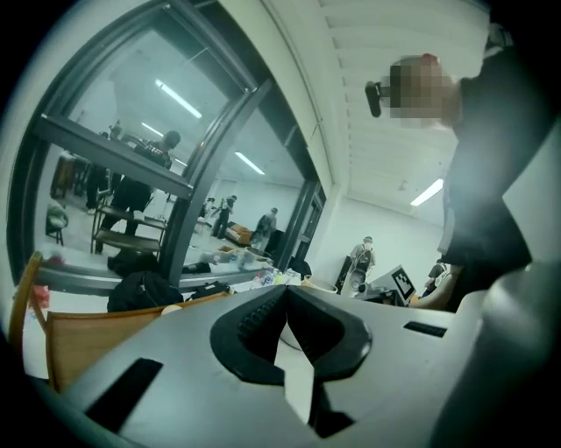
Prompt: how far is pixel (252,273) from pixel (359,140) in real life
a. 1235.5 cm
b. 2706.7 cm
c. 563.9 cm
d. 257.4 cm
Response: d.

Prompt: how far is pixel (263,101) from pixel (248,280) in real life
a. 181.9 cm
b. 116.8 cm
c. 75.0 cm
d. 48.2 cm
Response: a.

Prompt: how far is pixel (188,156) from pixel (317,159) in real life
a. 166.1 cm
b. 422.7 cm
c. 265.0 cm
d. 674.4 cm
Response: a.

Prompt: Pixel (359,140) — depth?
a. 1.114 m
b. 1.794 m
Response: b.

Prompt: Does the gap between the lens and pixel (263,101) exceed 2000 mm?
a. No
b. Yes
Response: a.

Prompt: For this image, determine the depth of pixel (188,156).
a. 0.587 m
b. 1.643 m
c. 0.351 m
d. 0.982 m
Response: a.

